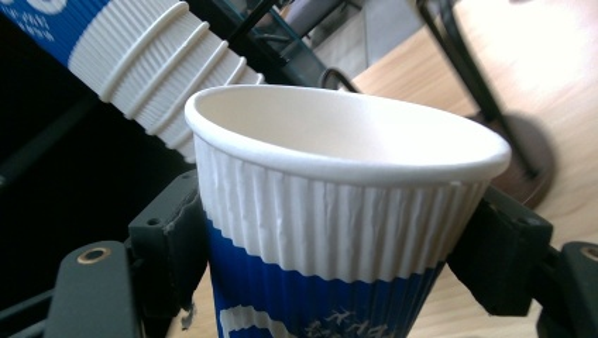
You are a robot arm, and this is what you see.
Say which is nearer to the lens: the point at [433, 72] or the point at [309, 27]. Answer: the point at [433, 72]
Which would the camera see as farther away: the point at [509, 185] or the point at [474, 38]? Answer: the point at [474, 38]
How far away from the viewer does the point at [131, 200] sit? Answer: 111.6 centimetres
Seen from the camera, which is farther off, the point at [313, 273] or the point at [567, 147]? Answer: the point at [567, 147]
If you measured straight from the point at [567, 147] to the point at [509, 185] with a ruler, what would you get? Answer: 4.5 centimetres
